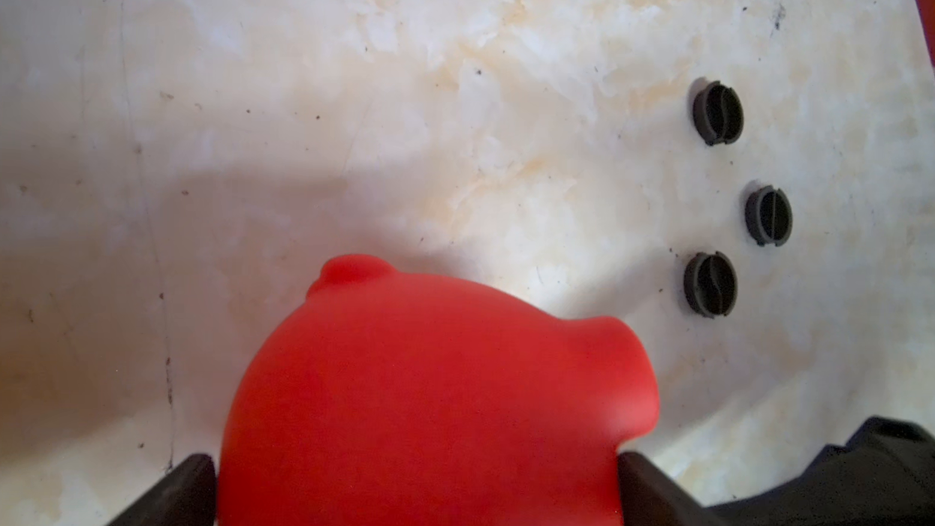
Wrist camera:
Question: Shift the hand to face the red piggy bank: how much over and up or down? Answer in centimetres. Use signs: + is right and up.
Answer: 0.4, 2.8

